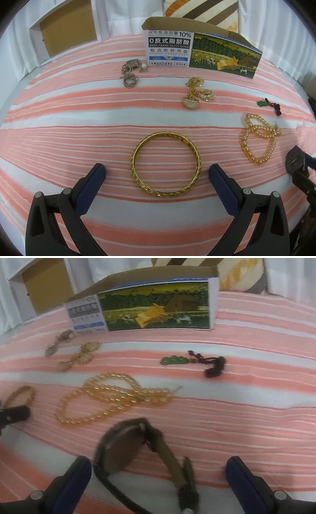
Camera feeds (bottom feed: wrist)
> How far back from the lens is the dark wristwatch at pixel (142, 467)?
A) 25.7 cm B) 11.9 cm
B
> Which sits further from the lens, the spot at (91, 369) or the spot at (75, 431)?
A) the spot at (91, 369) B) the spot at (75, 431)
A
> is the spot at (222, 465) nearer to camera compared to the spot at (91, 314)
A) Yes B) No
A
> What's the camera's distance to the spot at (19, 325)?
A) 32.2 cm B) 51.7 cm C) 132.6 cm D) 82.8 cm
D
> Which object has the greater depth, the spot at (137, 412) or the spot at (249, 292)?
A) the spot at (137, 412) B) the spot at (249, 292)
B
